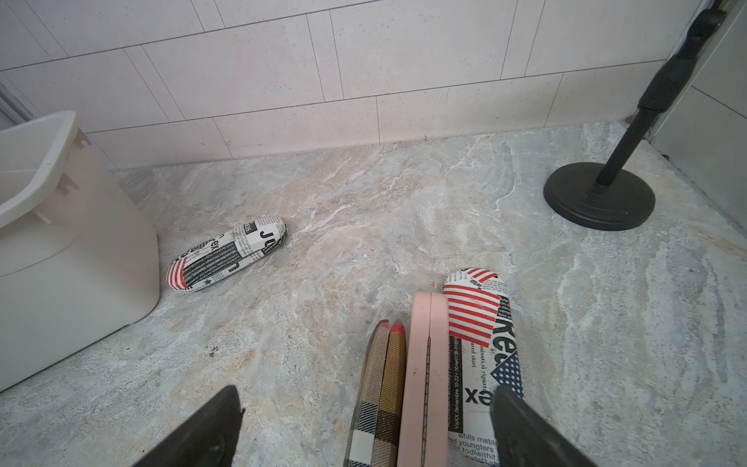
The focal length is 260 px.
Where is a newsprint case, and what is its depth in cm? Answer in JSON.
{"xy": [228, 253], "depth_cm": 34.3}
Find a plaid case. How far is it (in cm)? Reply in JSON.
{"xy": [375, 388], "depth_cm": 19.7}
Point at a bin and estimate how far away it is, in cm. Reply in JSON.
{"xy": [60, 243], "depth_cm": 23.7}
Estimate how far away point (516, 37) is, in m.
0.404
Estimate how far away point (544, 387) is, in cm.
23.3
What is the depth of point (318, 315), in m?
0.311
